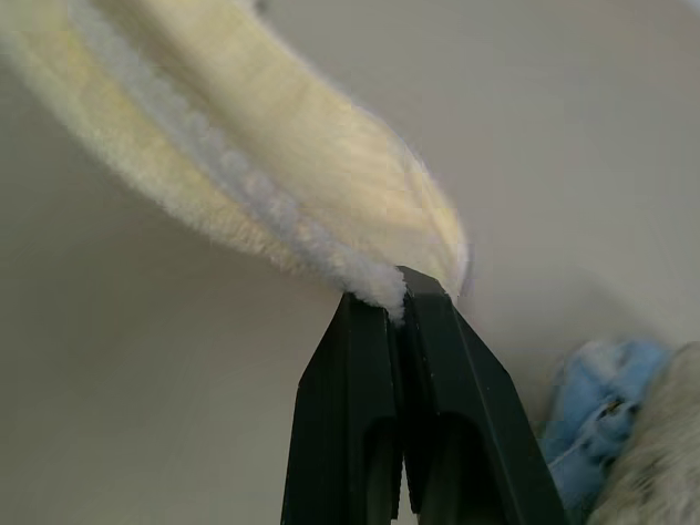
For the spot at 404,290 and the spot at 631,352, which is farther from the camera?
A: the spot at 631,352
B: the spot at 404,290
A

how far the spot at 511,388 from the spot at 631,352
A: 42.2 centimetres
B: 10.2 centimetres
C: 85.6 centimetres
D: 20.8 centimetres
D

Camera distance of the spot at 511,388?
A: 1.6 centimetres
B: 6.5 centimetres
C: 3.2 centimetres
B

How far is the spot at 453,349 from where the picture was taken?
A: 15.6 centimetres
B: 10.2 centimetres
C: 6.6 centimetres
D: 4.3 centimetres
C

